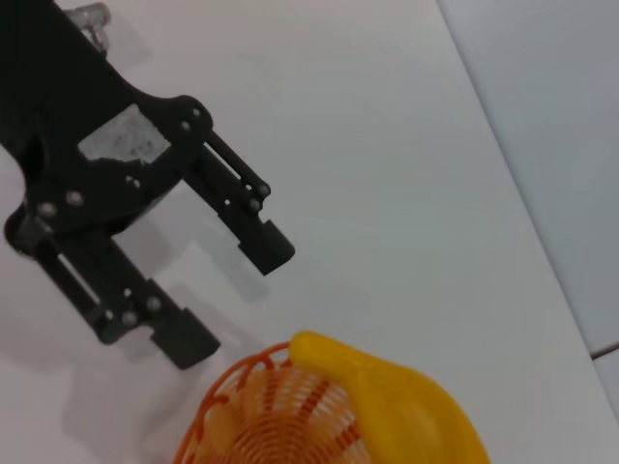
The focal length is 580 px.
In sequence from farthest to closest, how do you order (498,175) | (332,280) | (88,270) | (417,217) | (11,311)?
(498,175)
(417,217)
(332,280)
(11,311)
(88,270)

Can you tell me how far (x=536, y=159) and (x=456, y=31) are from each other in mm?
172

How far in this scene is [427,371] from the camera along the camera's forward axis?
1.149 ft

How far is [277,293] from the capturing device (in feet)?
1.095

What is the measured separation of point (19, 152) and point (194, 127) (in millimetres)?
58

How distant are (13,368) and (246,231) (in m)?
0.122

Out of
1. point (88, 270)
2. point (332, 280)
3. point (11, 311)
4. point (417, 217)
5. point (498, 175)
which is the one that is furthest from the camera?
point (498, 175)

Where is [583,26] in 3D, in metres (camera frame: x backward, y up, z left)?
(-0.446, 0.156, -0.202)

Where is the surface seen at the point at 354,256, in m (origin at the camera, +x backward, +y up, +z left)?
(-0.372, -0.015, -0.025)

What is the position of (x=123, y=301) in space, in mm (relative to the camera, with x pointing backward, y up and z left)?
(-183, -21, 60)

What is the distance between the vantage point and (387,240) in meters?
0.392

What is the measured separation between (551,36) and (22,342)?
433 mm

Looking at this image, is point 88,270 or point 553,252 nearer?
point 88,270

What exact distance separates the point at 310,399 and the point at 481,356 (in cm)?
13.9

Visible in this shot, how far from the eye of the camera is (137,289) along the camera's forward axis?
0.609 feet

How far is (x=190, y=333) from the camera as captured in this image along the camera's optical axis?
7.54 inches

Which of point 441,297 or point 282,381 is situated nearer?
point 282,381

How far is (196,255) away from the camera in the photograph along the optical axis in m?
0.324

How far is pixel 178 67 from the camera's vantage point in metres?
0.394

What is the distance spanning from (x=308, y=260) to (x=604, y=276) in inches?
8.70

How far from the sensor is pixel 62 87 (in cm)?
19.0

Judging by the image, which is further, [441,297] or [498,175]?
[498,175]

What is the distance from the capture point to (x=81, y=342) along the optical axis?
27.5 cm
